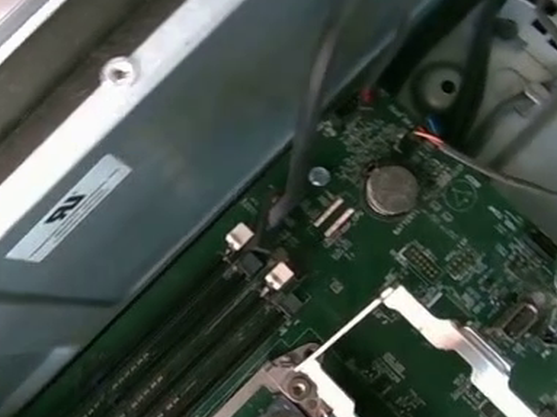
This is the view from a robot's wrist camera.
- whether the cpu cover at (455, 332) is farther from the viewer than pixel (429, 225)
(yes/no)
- no
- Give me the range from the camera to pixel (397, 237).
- 0.228 m
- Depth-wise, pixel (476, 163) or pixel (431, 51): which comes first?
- pixel (476, 163)
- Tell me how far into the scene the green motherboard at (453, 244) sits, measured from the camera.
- 0.228 m
